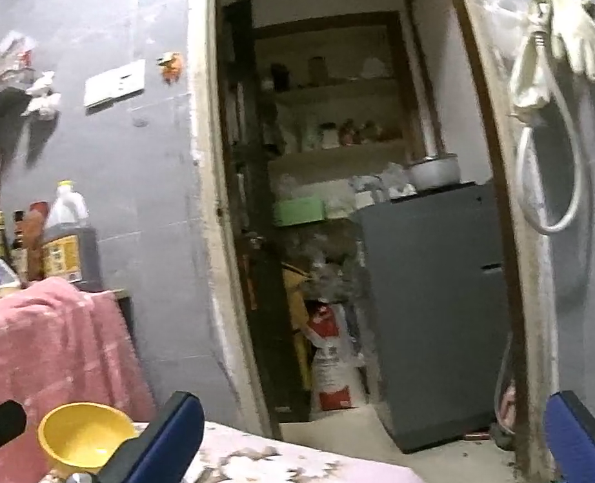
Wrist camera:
How far is it from point (291, 106) over to point (284, 5), in centimeters? Digits only. 60.1
Verify: point (164, 55) has smaller depth from the camera than point (71, 394). no
Give me the range from the camera to point (291, 106). Give it in centimeters. Digits only. 213.9
Quick one: depth of point (384, 397), in centimeters? Digits only. 125.2
If you measured straight from point (71, 394) to point (384, 397) with a ruler, what would you get, in centimeters? Digits only. 102.3
distance point (588, 68) and point (164, 55)
Give it in centimeters. Digits only. 90.0
Guess how far point (55, 267) is from the lens. Give it in centimeters. Digits only. 71.0
Estimate depth: point (588, 68). Give it in centimeters. Digits only. 51.2
